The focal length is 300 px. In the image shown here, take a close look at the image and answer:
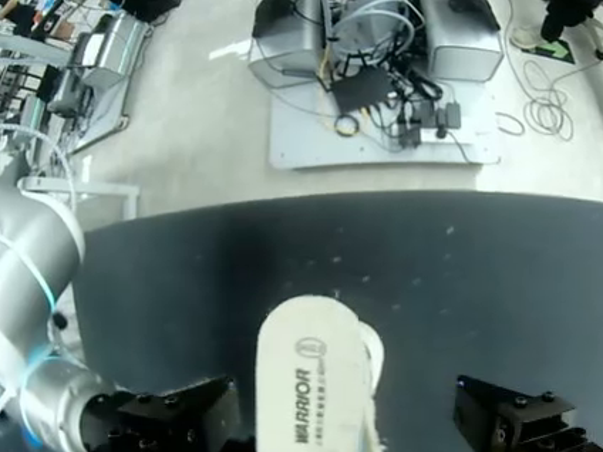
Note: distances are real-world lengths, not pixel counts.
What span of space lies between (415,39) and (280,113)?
0.545 meters

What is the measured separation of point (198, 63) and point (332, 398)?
1.626 m

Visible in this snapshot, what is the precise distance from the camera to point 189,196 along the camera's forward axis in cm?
127.7

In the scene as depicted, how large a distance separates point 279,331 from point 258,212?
206mm

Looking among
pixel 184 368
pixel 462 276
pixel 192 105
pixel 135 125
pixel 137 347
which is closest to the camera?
pixel 462 276

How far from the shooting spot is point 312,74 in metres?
0.950

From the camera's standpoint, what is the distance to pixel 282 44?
0.830m

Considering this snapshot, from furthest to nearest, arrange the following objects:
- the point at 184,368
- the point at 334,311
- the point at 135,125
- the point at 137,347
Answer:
the point at 135,125 → the point at 137,347 → the point at 184,368 → the point at 334,311

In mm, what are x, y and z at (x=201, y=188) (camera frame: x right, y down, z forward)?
(-437, -175, 1258)

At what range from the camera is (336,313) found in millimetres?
158

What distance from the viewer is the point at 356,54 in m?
0.880

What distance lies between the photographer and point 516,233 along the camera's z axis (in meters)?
0.258

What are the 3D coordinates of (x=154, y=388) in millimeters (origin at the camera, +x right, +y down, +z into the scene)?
(-261, 255, 409)

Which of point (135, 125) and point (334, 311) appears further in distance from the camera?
point (135, 125)

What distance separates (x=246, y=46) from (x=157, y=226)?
3.983 feet

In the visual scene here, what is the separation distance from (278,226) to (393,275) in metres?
0.138

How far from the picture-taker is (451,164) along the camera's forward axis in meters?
0.941

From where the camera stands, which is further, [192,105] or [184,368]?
[192,105]

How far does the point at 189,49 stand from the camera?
4.494 ft

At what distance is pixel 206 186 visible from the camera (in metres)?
1.248

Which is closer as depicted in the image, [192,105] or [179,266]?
[179,266]

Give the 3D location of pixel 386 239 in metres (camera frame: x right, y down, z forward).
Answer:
(0.087, 0.013, 0.302)

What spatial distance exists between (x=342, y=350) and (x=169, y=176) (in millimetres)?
1378
